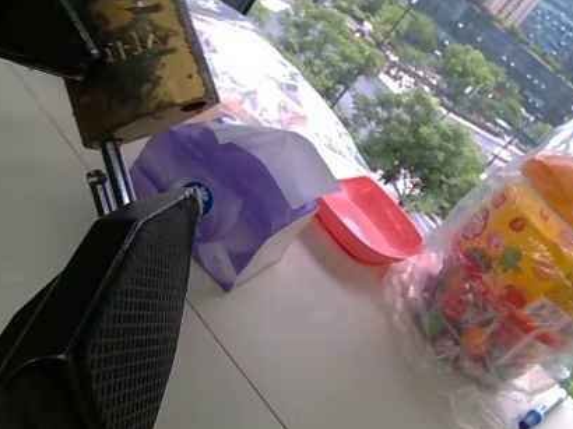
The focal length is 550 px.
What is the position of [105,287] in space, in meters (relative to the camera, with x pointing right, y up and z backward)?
(-0.021, -0.008, -0.066)

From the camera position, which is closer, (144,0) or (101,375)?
(101,375)

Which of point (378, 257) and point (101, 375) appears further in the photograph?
point (378, 257)

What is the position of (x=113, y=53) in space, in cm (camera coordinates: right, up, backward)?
(-3.8, 3.6, -12.0)

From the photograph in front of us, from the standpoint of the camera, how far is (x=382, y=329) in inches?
18.93

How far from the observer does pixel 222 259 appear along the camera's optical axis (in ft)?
1.198

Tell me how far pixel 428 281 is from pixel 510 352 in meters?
0.084

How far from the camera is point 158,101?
123 millimetres

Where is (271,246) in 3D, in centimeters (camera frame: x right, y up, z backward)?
(-1.0, -2.1, -37.2)

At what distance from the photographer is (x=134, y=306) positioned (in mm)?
72

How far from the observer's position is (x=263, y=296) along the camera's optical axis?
412mm

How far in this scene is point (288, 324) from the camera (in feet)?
1.327

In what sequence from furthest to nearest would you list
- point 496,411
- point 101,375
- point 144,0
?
point 496,411 > point 144,0 > point 101,375

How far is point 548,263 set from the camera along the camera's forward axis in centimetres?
38.4

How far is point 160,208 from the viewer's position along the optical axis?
8.2 centimetres

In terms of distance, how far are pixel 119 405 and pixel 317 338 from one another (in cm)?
35.7

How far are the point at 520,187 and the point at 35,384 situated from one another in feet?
1.313

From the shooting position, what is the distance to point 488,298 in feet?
1.354

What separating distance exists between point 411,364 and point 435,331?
0.117 ft

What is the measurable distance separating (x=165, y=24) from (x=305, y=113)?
0.412 meters

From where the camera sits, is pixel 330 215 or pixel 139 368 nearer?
pixel 139 368

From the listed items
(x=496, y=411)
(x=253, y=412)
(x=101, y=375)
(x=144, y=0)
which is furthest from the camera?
(x=496, y=411)
